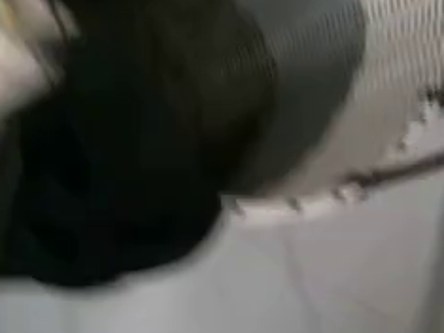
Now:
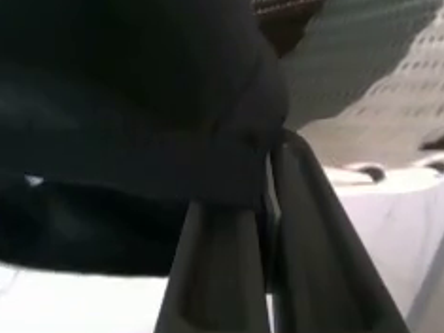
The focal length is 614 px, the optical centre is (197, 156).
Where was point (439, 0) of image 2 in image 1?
[347, 86]
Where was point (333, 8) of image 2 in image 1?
[279, 109]
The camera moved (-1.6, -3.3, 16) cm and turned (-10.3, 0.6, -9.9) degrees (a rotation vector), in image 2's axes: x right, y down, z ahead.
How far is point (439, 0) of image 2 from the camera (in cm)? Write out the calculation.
Match in image 1: (347, 86)
Lens distortion: small
Without the rotation = (347, 86) rotated by (10.3, -0.6, 9.9) degrees = (365, -1)
Disparity in x = 365 - 439 = -74 px
Pixels from centre = 365 - 197 = 168 px
Depth = (focal length * move right - pixels from centre * move ahead) / disparity = (614 * (-1.6) - 168 * 16) / (-74) = (-982.4 - 2688) / (-74) = -3670.4 / (-74) = 49.6 cm
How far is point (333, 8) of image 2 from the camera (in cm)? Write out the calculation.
Match in image 1: (279, 109)
Lens distortion: small
Without the rotation = (279, 109) rotated by (10.3, -0.6, 9.9) degrees = (291, 11)
Disparity in x = 291 - 333 = -42 px
Pixels from centre = 291 - 197 = 94 px
Depth = (focal length * move right - pixels from centre * move ahead) / disparity = (614 * (-1.6) - 94 * 16) / (-42) = (-982.4 - 1504) / (-42) = -2486.4 / (-42) = 59.2 cm
